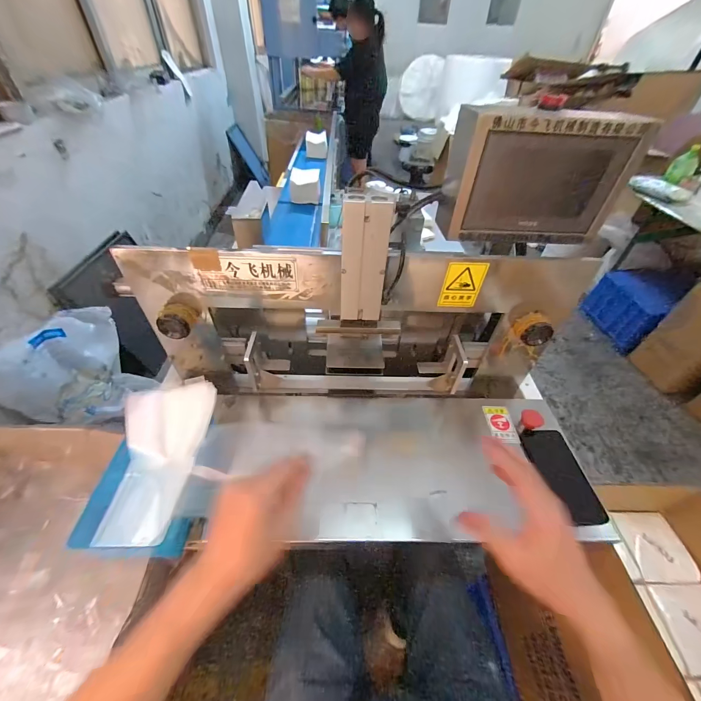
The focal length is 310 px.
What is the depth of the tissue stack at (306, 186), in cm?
131.6
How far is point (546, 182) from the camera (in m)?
0.415
